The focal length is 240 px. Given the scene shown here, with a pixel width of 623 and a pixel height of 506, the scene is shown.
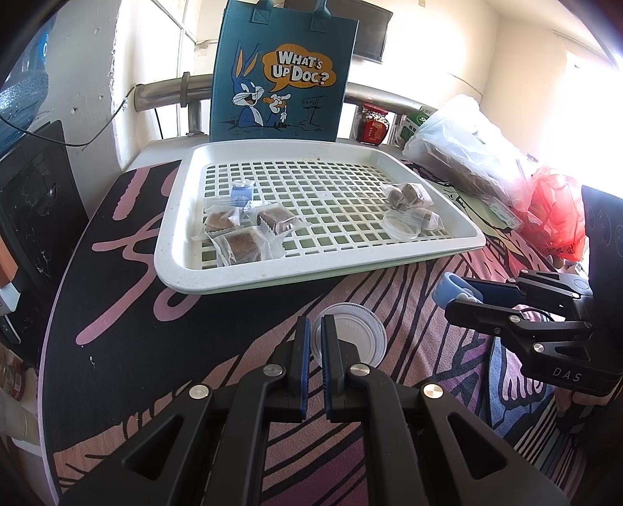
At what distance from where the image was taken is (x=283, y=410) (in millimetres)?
66

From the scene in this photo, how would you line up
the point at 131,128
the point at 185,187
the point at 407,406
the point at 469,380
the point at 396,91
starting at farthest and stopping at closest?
1. the point at 396,91
2. the point at 131,128
3. the point at 185,187
4. the point at 469,380
5. the point at 407,406

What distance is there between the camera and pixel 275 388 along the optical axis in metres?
0.07

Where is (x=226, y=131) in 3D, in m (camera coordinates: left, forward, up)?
(0.160, 0.375, 0.238)

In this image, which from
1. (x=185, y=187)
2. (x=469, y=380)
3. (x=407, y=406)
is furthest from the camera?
(x=185, y=187)

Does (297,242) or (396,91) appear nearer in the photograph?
(297,242)

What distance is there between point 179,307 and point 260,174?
0.20 metres

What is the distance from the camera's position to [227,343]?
0.14 metres

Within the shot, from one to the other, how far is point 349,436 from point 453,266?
20.6 cm

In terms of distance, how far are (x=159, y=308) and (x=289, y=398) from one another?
0.399 feet

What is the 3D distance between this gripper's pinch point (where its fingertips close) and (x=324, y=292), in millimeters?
50

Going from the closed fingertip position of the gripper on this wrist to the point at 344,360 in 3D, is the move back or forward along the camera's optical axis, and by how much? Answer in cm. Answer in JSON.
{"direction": "back", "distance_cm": 4.4}

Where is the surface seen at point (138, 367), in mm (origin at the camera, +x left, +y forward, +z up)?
(107, 107, -65)

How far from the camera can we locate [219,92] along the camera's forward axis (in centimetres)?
31.8

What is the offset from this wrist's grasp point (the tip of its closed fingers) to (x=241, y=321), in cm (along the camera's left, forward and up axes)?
(4.7, 1.8, -0.5)

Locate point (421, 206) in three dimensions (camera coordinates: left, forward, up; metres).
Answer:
(-0.118, 0.238, 0.060)

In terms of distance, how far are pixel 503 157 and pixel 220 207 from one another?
21.93 inches

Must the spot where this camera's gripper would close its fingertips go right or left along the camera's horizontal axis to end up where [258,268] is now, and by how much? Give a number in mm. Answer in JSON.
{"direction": "left", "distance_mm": 31}

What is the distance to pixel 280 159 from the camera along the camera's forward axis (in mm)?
322

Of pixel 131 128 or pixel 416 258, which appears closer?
pixel 416 258

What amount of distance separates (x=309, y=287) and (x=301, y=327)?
0.07m

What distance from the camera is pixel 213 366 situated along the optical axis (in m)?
0.12

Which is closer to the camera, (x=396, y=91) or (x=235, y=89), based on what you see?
(x=235, y=89)

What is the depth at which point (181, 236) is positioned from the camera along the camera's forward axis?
6.16 inches

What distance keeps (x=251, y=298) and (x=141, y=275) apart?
0.10 meters

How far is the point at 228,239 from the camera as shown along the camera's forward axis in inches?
6.20

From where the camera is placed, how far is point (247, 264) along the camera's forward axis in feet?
0.44
